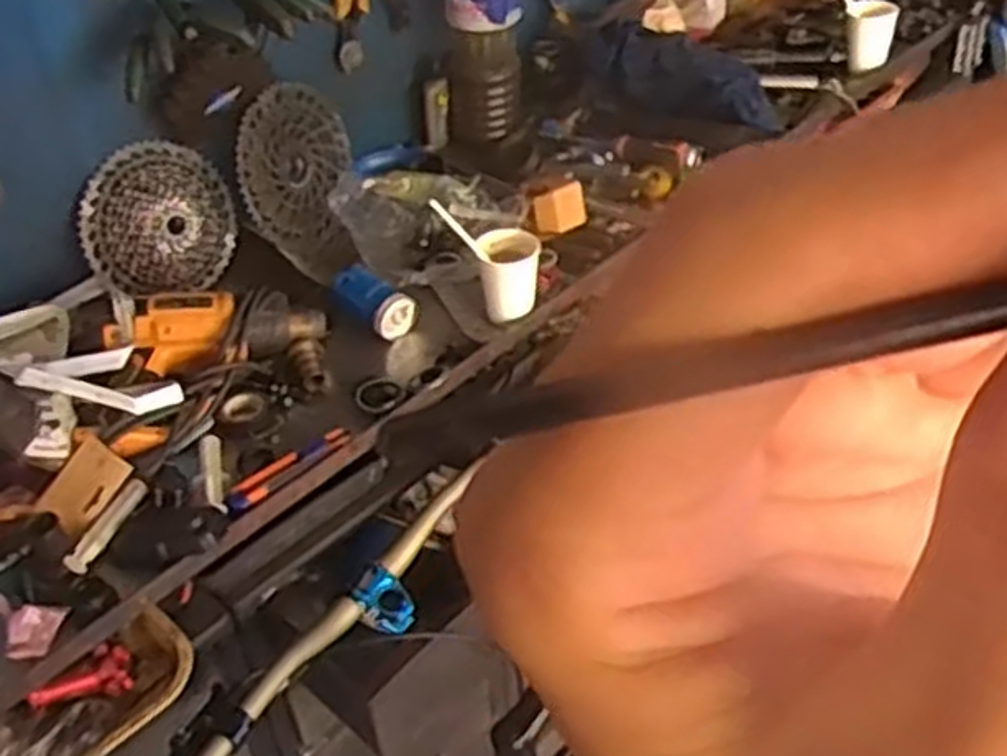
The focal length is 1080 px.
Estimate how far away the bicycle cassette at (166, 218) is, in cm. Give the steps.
Edges: (74, 218), (237, 218)
Physical size: about 19.6 cm
Apparent size = 237 - 74 = 163 px
Depth = focal length * physical size / apparent size = 1080 * 19.6 / 163 = 129.9 cm
